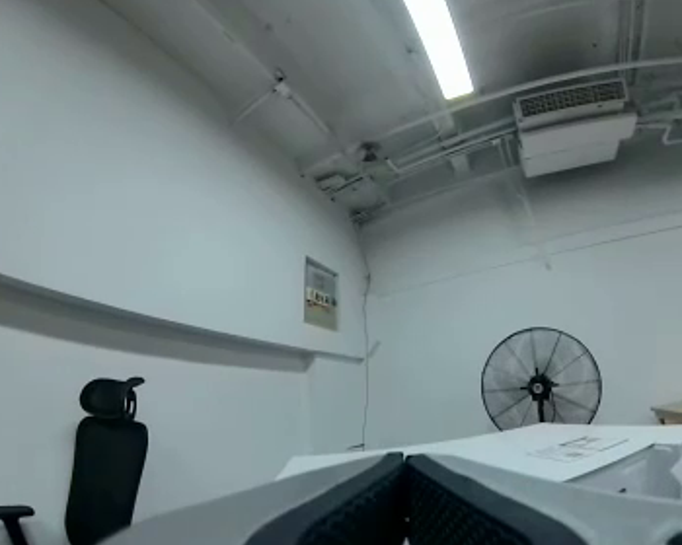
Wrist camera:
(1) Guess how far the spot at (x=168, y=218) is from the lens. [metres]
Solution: 1.550m
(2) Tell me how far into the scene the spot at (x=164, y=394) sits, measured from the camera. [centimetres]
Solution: 139.4cm
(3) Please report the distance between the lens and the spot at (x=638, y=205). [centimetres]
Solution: 182.9cm
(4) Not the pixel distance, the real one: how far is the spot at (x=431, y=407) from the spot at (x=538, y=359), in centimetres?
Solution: 113.7cm
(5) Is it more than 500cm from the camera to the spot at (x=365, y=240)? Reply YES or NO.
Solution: NO
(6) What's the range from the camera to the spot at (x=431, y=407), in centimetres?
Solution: 238.3cm
